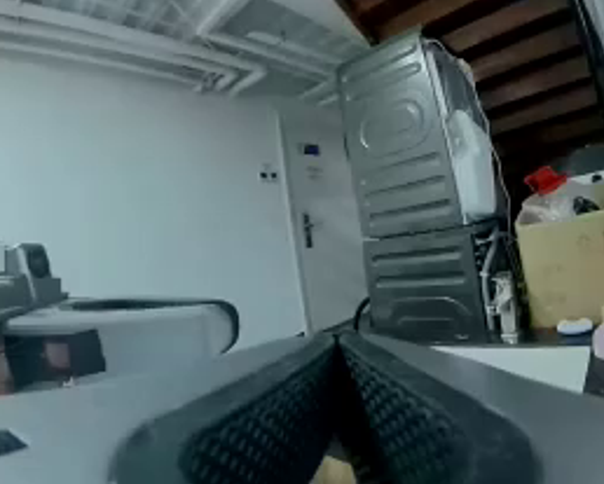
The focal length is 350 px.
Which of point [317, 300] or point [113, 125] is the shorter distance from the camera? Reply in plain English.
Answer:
It looks like point [113, 125] is nearer.
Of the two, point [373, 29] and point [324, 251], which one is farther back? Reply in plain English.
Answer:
That would be point [324, 251].
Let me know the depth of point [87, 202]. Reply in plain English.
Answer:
Roughly 6.8 feet.
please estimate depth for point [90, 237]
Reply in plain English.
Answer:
6.8 feet from the camera.
